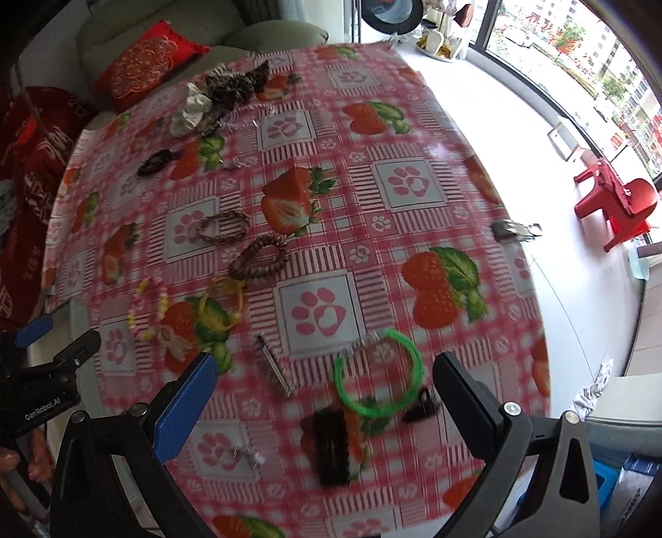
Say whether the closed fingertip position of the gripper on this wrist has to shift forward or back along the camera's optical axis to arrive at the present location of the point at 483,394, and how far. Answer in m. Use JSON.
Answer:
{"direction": "back", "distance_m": 0.055}

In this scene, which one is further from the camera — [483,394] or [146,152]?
[146,152]

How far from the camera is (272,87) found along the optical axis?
326mm

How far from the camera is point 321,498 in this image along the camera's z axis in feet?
0.593

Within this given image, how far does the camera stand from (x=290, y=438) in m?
0.201

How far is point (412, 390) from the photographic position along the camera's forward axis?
0.204m

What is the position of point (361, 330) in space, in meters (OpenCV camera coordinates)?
(0.033, 0.043, 0.223)

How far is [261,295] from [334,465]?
17.4 centimetres

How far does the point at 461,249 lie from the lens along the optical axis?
0.239m

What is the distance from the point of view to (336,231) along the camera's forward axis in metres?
0.250

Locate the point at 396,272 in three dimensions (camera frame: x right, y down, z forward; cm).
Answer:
(6.9, -1.0, 23.6)

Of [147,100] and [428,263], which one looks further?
[147,100]

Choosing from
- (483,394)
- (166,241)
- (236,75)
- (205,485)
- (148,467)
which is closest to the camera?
(148,467)

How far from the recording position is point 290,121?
0.295m

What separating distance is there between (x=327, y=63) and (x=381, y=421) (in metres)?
0.551

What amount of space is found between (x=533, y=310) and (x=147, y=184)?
53.2 cm

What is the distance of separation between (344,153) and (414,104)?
16.6cm

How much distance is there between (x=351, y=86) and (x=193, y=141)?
0.851 ft

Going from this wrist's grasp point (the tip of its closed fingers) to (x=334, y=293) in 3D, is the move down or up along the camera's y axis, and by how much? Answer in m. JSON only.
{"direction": "up", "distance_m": 0.027}

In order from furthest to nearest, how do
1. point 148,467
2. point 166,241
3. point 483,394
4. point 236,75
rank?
point 236,75
point 166,241
point 483,394
point 148,467

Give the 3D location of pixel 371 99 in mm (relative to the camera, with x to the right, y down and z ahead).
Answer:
(71, -275, 306)

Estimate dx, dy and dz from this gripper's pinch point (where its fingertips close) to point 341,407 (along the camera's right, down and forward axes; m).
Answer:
(0.014, 0.073, 0.076)

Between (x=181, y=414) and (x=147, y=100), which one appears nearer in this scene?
(x=181, y=414)

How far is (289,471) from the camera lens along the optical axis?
0.191 metres

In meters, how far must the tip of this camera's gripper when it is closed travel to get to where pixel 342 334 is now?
0.095

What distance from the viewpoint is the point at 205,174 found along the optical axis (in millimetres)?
281

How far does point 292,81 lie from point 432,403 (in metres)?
0.490
